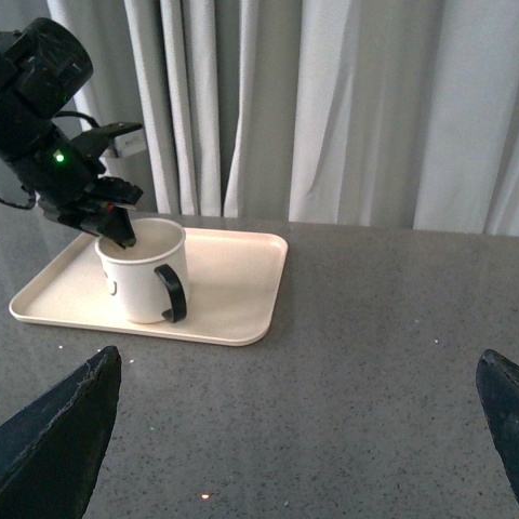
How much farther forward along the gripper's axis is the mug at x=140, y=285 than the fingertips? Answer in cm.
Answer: 28.7
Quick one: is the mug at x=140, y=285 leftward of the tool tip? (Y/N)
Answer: Y
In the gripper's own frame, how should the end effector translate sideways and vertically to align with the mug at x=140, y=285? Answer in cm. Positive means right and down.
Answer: -13.4, 16.6
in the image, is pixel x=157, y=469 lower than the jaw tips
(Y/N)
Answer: Y
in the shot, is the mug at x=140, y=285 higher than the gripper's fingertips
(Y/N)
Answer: Y
